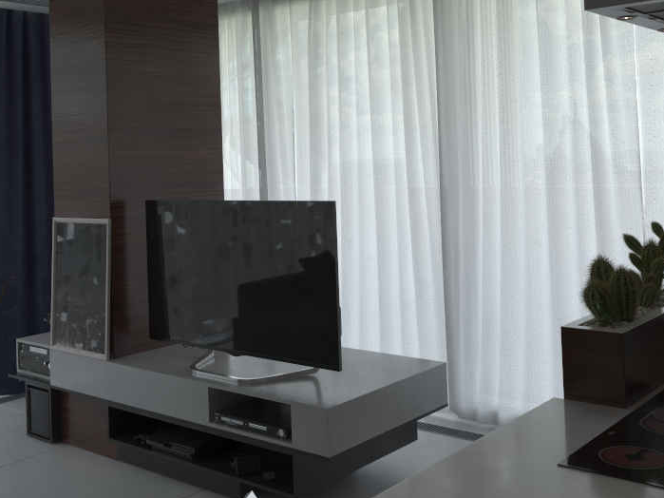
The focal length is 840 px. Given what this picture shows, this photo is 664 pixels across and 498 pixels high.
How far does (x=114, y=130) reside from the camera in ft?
13.8

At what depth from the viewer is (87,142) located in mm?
4272

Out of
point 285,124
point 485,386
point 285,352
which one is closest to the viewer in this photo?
point 285,352

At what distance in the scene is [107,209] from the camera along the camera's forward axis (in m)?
4.21

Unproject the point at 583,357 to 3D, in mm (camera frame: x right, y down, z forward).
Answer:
(700, 298, 2422)

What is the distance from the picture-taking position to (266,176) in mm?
5587

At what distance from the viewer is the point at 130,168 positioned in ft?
14.1

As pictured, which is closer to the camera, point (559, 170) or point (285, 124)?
point (559, 170)

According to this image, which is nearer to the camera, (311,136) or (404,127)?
(404,127)

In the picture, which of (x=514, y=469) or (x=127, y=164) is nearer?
(x=514, y=469)

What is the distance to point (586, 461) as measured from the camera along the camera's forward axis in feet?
6.50

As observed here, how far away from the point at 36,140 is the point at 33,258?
805 mm

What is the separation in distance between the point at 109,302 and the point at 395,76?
204cm

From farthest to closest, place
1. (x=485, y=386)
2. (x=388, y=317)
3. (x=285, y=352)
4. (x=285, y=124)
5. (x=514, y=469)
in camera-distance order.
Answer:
(x=285, y=124) > (x=388, y=317) > (x=485, y=386) > (x=285, y=352) > (x=514, y=469)

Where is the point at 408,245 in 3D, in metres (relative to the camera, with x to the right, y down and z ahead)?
(0.45, -0.02, 4.93)

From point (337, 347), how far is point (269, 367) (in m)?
0.59

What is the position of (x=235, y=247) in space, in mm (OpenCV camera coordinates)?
(-445, -8, 3874)

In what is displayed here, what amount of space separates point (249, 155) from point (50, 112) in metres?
1.43

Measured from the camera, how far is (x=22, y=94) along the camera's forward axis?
5.62 meters

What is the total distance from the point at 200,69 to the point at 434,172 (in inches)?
56.8

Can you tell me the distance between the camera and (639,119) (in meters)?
3.97

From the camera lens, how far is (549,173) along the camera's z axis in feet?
13.9

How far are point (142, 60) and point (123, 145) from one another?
1.54 feet
